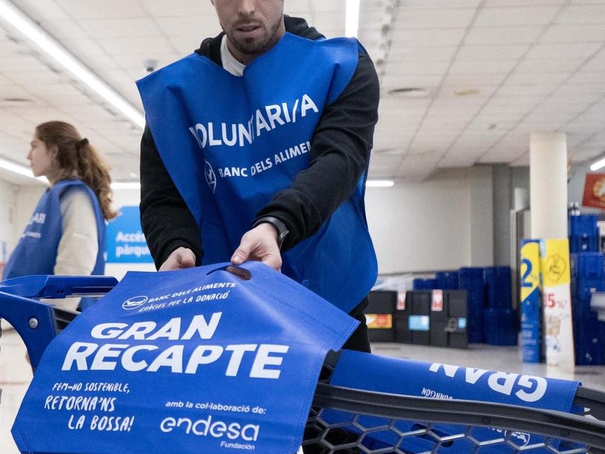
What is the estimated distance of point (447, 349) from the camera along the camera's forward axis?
48.2 ft

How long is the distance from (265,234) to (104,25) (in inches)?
302

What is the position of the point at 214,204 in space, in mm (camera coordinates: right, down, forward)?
(-126, -32, 1400)

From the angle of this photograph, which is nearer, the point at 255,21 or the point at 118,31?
the point at 255,21

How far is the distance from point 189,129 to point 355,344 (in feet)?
1.36

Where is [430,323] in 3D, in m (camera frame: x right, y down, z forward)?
(1.95, 1.47, 15.29)

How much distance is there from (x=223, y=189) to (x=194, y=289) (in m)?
0.43

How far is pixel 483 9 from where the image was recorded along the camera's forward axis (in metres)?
8.08

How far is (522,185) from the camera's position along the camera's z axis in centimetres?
1954

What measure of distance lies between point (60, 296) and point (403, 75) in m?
9.57

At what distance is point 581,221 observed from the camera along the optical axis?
43.1 ft

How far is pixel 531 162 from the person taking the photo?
1407cm

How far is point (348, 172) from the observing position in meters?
1.27

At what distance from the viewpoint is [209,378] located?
85cm

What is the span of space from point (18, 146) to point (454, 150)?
713 centimetres

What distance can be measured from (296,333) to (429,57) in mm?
9056

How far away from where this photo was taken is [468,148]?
16.5 meters

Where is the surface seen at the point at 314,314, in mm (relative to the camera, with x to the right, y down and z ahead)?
(11, 84, 950)

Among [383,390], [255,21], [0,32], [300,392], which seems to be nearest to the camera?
[300,392]

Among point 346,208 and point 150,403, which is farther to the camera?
point 346,208

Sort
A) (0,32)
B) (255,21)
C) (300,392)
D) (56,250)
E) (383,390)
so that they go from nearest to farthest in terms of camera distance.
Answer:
(300,392), (383,390), (255,21), (56,250), (0,32)

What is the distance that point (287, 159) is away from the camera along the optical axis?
1336 mm

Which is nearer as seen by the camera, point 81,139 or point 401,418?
point 401,418
